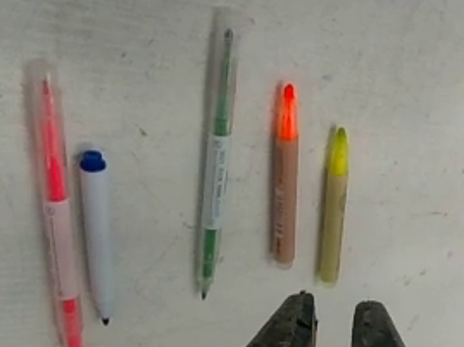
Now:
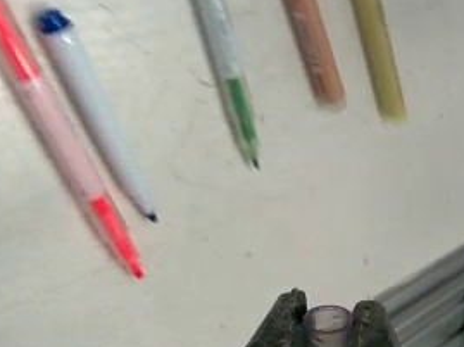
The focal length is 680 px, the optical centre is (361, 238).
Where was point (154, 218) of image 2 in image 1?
[106, 322]
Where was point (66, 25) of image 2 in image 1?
[101, 163]
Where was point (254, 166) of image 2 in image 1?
[201, 296]
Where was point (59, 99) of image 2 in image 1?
[71, 216]
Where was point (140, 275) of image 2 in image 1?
out of view
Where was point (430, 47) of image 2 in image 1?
[372, 232]
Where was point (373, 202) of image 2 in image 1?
hidden
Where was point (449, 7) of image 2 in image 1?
[397, 206]
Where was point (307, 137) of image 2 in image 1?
[252, 282]
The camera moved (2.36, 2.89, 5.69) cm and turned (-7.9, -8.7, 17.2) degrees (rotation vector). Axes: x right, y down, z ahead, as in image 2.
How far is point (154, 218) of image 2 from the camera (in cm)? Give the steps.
Match in image 1: (106, 322)
Lens distortion: small
With the camera's turn undone = (106, 322) rotated by (7.9, 8.7, -17.2) degrees = (240, 280)
Disparity in x = 240 - 154 = 86 px
Pixels from centre = 240 - 361 = -121 px
Depth = (focal length * move right - pixels from centre * move ahead) / disparity = (680 * 2.36 - (-121) * 5.69) / 86 = (1604.8 - (-688.49)) / 86 = 2293.29 / 86 = 26.7 cm
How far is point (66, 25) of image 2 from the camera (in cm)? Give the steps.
Match in image 1: (101, 163)
Lens distortion: small
With the camera's turn undone = (101, 163) rotated by (7.9, 8.7, -17.2) degrees = (185, 137)
Disparity in x = 185 - 66 = 119 px
Pixels from centre = 185 - 361 = -176 px
Depth = (focal length * move right - pixels from centre * move ahead) / disparity = (680 * 2.36 - (-176) * 5.69) / 119 = (1604.8 - (-1001.44)) / 119 = 2606.24 / 119 = 21.9 cm
